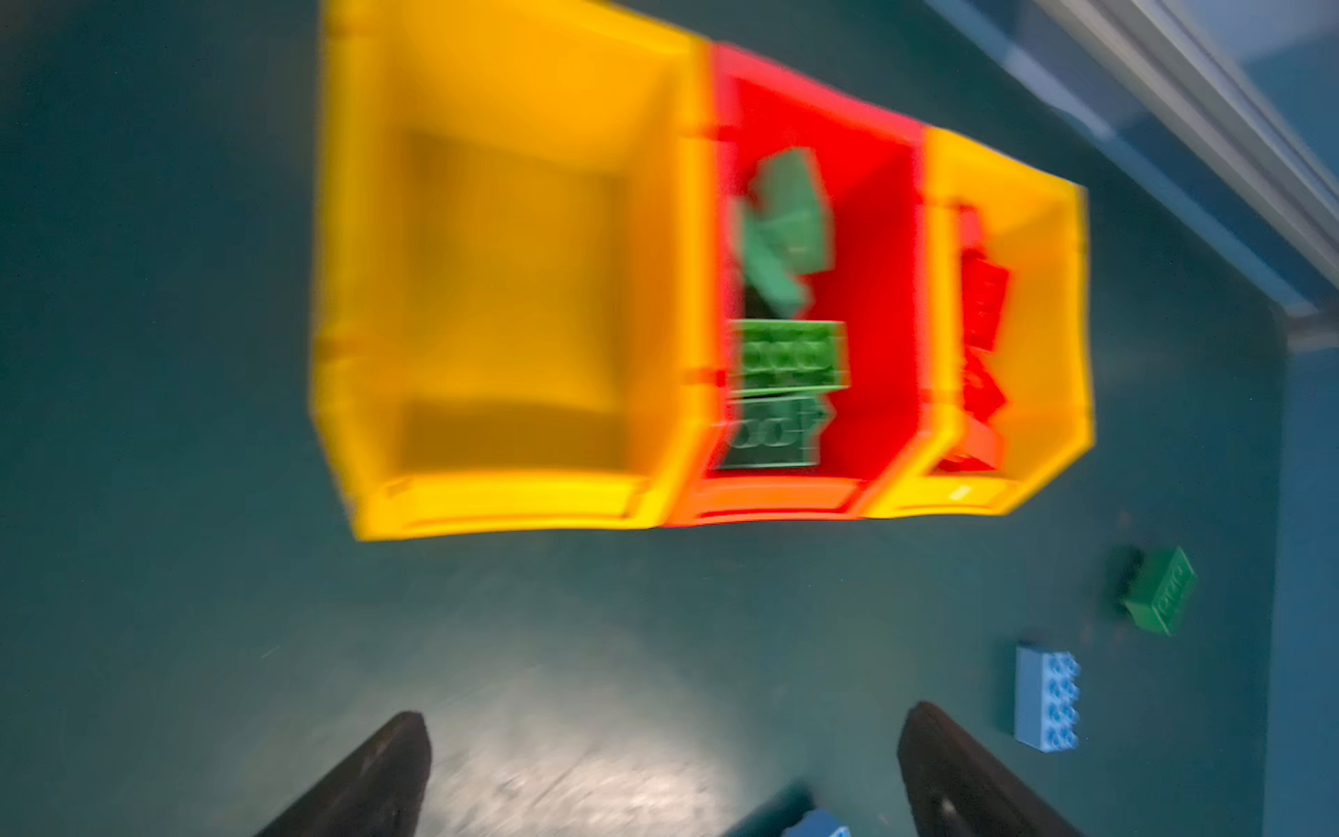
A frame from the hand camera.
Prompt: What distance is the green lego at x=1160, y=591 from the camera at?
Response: 39.2 centimeters

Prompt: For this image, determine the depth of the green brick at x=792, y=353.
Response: 22.1 centimeters

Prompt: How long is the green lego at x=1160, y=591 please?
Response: 7.5 centimeters

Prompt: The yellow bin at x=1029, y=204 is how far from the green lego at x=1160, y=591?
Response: 34.3 centimeters

